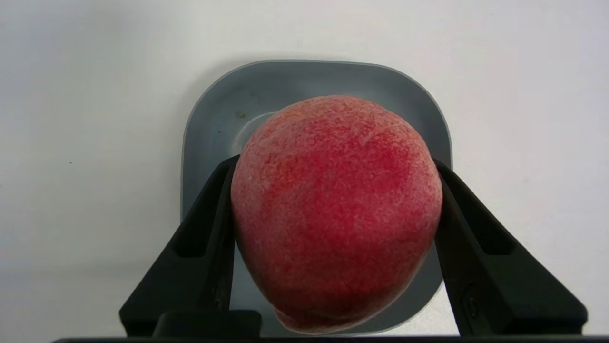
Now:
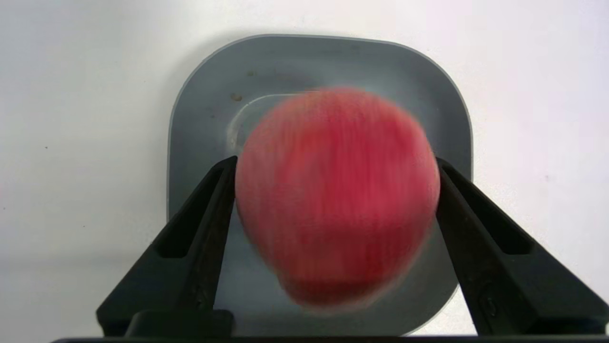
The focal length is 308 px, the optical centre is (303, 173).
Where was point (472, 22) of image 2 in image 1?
[450, 44]
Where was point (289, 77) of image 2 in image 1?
[287, 97]
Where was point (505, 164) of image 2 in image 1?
[486, 170]
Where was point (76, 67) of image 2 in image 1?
[99, 93]
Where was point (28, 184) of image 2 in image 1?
[54, 197]
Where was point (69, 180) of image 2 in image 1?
[91, 192]
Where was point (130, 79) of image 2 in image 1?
[145, 101]
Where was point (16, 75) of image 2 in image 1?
[47, 101]
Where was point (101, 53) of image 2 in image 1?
[120, 79]
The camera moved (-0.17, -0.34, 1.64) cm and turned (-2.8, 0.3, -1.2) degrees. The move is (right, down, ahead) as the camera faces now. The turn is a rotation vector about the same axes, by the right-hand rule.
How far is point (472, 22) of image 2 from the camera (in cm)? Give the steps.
In image 1: (450, 44)
Lens distortion: small
With the camera's turn undone = (450, 44) rotated by (2.8, -0.3, 1.2) degrees = (454, 29)
Parallax in x = 454 - 472 = -18 px
Pixels from centre = 454 - 303 = 151 px
Depth = (focal length * move right - pixels from centre * move ahead) / parallax = (308 * (-0.17) - 151 * 1.64) / (-18) = (-52.36 - 247.64) / (-18) = -300 / (-18) = 16.7 cm
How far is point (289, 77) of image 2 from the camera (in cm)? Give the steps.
In image 1: (287, 97)
Lens distortion: small
With the camera's turn undone = (287, 97) rotated by (2.8, -0.3, 1.2) degrees = (287, 80)
Parallax in y = 80 - 77 = 3 px, too small to triangulate
Depth by eye ~ 14.6 cm
